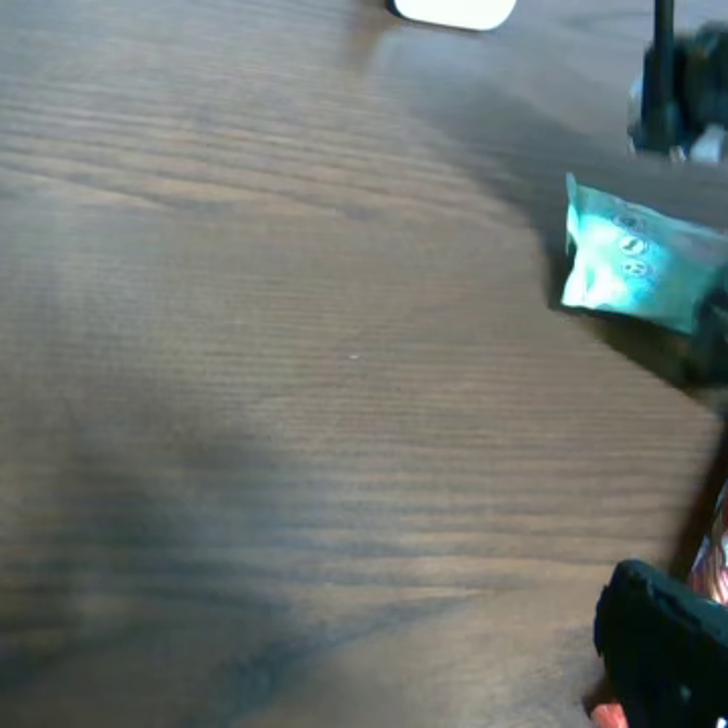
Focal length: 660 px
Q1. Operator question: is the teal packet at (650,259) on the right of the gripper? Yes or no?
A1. yes

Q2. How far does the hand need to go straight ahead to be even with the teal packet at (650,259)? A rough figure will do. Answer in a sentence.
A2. The teal packet at (650,259) lies ahead of the gripper tips, along the gripper axis, by 8in.

